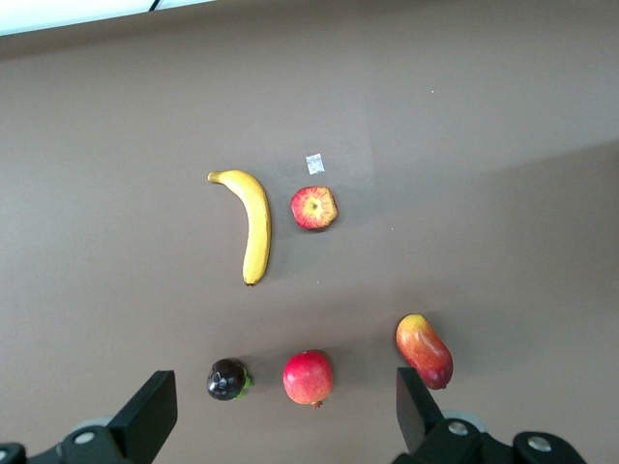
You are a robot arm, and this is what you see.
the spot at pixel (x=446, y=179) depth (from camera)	59 centimeters.
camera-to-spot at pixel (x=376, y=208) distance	60 centimeters.
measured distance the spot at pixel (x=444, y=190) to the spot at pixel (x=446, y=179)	2 centimeters.
